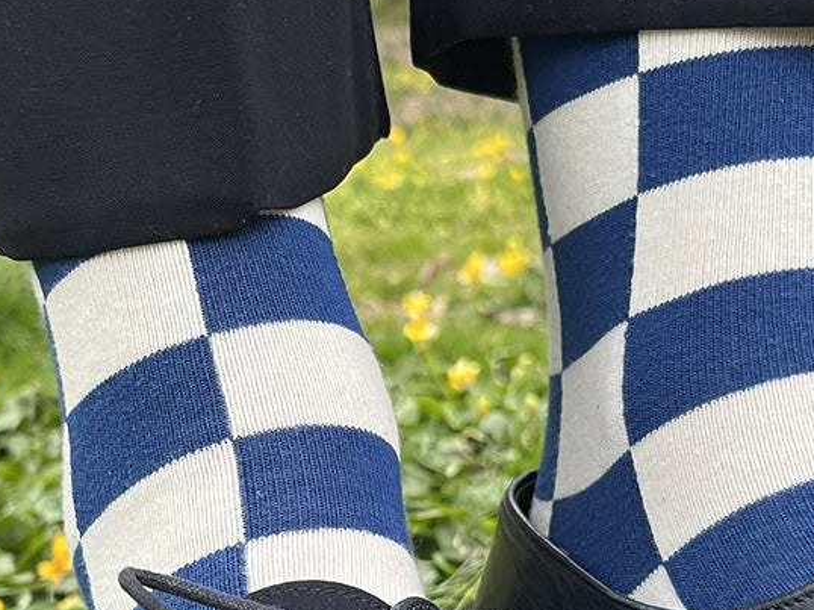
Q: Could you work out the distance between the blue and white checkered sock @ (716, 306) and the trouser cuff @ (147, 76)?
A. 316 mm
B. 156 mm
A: B
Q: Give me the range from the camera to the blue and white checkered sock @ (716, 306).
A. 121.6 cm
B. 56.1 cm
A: B
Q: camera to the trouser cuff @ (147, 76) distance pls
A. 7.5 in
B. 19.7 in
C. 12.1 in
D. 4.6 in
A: B
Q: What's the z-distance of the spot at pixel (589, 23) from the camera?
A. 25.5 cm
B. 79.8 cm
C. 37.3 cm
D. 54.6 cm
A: D
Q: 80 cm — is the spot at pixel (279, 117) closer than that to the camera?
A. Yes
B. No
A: A
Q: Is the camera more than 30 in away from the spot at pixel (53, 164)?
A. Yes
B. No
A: B
